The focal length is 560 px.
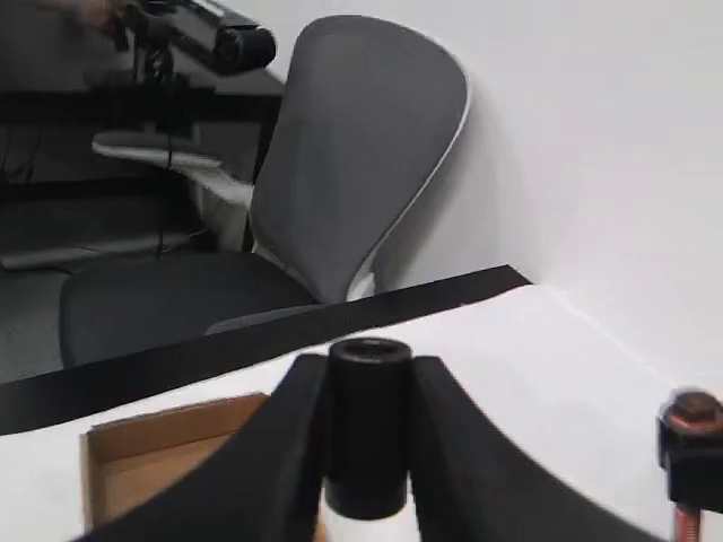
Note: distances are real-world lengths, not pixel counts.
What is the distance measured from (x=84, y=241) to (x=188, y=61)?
82.0 centimetres

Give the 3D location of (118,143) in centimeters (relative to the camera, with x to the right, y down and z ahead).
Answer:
(-48.7, -20.5, 112.0)

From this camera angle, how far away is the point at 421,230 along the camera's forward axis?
1060 mm

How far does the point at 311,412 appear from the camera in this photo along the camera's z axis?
0.091 meters

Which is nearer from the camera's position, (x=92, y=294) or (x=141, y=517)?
(x=141, y=517)

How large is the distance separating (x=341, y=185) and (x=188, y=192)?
1.265 m

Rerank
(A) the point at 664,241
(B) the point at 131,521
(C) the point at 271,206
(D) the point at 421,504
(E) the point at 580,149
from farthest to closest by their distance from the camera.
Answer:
(C) the point at 271,206 → (E) the point at 580,149 → (A) the point at 664,241 → (D) the point at 421,504 → (B) the point at 131,521

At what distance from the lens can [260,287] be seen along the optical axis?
119.0cm

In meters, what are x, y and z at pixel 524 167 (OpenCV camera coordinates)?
(0.246, -0.120, 0.849)

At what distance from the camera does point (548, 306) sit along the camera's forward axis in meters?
0.803

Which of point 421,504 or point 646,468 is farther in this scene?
point 646,468

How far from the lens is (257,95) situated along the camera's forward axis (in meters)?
1.324

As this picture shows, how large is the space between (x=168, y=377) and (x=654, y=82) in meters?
0.648

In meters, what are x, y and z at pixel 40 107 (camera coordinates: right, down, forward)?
(-0.627, -0.271, 1.095)

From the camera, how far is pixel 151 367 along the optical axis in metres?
0.560

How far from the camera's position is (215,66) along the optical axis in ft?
3.470

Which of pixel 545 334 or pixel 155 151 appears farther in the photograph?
pixel 155 151

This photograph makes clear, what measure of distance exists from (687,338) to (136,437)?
2.080 ft

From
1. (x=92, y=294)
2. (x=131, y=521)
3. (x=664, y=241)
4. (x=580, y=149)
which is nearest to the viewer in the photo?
(x=131, y=521)

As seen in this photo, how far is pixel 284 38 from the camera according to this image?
4.422ft

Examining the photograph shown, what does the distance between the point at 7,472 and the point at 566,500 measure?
0.494 m

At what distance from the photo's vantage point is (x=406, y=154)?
2.972ft

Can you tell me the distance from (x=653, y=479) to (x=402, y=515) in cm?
27.5
